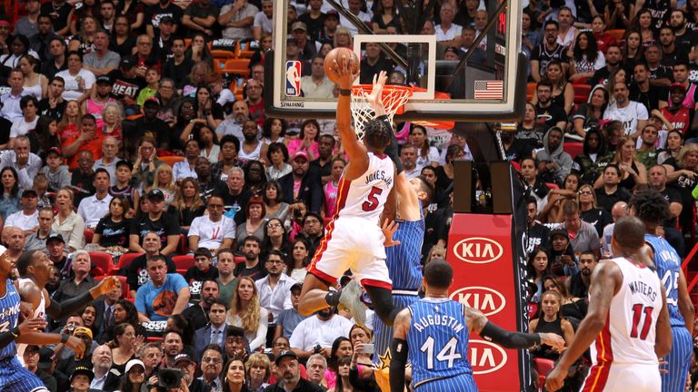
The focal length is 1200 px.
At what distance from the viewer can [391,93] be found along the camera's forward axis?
962 centimetres

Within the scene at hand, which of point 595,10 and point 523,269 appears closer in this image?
point 523,269

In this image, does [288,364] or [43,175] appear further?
[43,175]

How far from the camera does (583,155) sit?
592 inches

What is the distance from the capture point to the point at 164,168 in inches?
599

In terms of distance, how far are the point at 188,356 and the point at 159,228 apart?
10.5 ft

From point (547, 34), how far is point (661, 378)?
9.79 meters

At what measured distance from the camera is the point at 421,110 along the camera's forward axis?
9.69m

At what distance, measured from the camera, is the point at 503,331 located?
25.8ft

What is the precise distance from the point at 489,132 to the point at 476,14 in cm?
631

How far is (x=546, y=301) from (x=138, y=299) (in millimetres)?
4587

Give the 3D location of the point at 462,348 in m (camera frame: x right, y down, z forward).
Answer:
(0.74, 1.00, 7.82)

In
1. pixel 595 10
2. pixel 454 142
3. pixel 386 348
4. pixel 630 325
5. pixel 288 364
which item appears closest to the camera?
pixel 630 325

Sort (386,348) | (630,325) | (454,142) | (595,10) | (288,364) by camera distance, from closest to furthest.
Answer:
(630,325), (386,348), (288,364), (454,142), (595,10)

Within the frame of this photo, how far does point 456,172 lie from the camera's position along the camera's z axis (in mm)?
10469

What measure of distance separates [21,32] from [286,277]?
8.29 m

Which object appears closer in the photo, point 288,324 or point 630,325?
point 630,325

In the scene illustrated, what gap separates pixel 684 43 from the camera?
656 inches

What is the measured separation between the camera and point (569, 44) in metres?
17.3

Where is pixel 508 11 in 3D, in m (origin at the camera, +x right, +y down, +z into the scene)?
(1.30, -1.50, 9.77)

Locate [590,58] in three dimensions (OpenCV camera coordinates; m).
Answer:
(3.43, -1.96, 17.06)

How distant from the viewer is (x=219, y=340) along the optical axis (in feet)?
41.4

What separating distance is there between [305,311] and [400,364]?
4.41 ft
